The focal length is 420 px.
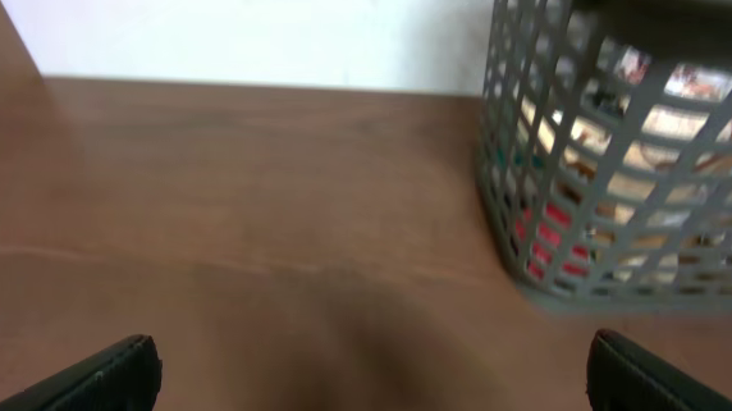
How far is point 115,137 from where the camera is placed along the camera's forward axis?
535 millimetres

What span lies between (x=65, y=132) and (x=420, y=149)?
46.8 cm

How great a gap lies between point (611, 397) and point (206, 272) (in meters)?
0.364

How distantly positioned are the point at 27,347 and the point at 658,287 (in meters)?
0.524

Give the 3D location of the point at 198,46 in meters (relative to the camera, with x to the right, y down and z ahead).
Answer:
(-0.245, -0.233, 0.605)

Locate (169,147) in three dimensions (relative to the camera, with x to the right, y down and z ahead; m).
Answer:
(-0.250, -0.073, 0.522)

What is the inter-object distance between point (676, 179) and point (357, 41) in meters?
0.446

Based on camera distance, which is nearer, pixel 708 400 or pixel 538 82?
pixel 708 400

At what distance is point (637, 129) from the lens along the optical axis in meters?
0.219

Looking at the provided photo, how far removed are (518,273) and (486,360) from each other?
8.3 cm

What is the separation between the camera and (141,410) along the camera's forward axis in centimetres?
8.7

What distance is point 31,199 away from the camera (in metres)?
0.448

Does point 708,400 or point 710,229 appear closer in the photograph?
point 708,400

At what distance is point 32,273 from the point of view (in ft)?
1.239

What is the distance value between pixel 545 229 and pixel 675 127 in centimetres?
12.9

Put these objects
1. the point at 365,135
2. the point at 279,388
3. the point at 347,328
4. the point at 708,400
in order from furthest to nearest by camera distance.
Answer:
1. the point at 365,135
2. the point at 347,328
3. the point at 279,388
4. the point at 708,400

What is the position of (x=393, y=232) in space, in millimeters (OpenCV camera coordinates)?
(28, 28, 432)

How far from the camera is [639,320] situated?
1.202 feet

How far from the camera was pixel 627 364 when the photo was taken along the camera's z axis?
80 millimetres

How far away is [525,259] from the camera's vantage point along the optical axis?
0.347 meters

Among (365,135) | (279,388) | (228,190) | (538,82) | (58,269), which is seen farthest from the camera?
(365,135)

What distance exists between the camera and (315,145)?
21.02 inches

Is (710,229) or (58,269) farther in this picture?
(58,269)
